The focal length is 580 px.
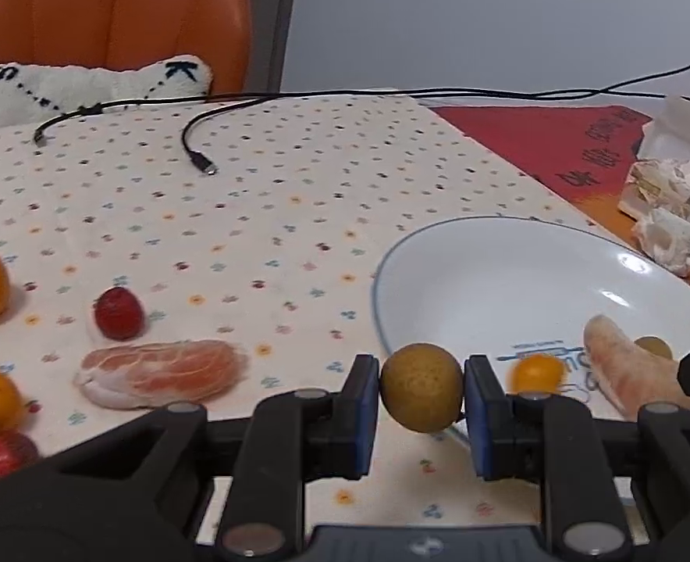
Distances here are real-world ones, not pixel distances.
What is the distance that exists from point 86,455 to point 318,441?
4.2cm

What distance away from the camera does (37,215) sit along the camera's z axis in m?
0.34

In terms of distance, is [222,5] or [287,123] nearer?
[287,123]

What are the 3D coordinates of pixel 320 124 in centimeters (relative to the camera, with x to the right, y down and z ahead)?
(-2.5, -14.5, 53.2)

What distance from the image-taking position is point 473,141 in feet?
1.79

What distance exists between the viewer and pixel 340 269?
342 millimetres

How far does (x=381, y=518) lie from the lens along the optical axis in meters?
0.21

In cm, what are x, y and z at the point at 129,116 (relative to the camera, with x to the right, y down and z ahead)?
(-19.9, -14.4, 48.9)

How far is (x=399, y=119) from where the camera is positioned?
1.883 ft

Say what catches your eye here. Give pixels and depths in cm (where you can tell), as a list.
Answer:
- black cable (199, 160)
- orange chair (111, 7): 79.6 cm
- small round brown fruit (421, 386): 14.9 cm

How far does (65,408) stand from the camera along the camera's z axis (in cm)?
22.7

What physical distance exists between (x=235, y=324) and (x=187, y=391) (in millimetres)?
61

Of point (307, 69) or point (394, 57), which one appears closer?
point (394, 57)

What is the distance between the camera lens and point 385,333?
24.0cm

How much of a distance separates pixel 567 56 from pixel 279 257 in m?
0.85

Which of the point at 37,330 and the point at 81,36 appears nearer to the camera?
the point at 37,330

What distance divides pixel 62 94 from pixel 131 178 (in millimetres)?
448

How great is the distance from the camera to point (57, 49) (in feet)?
2.57
